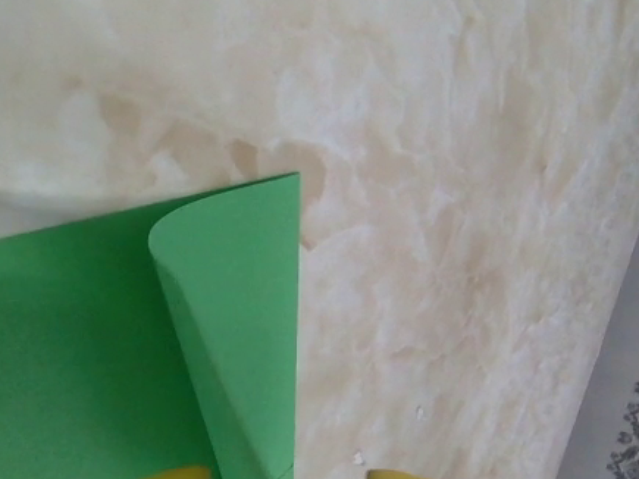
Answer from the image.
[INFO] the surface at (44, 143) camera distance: 10.2 centimeters
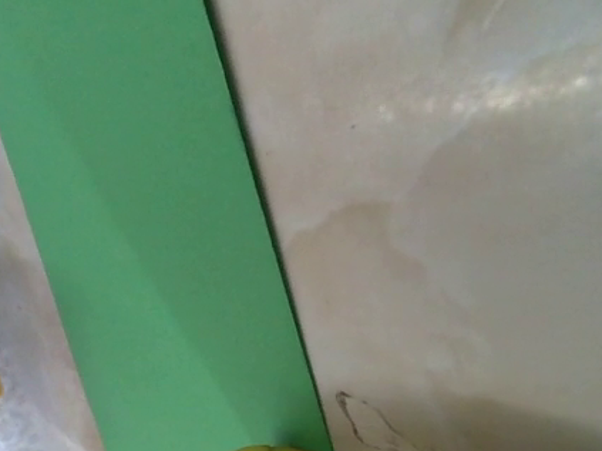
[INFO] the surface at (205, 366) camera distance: 10.1 centimeters
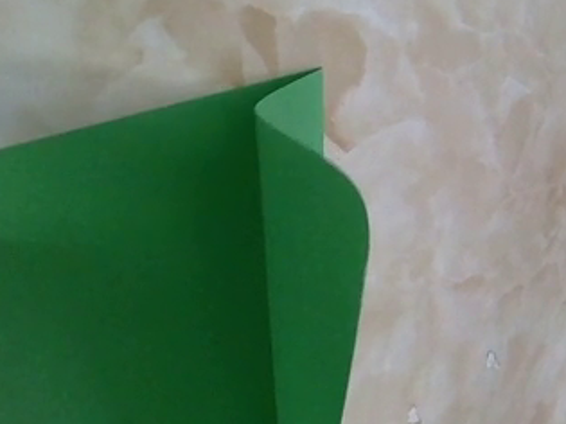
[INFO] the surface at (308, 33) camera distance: 14.5 centimeters
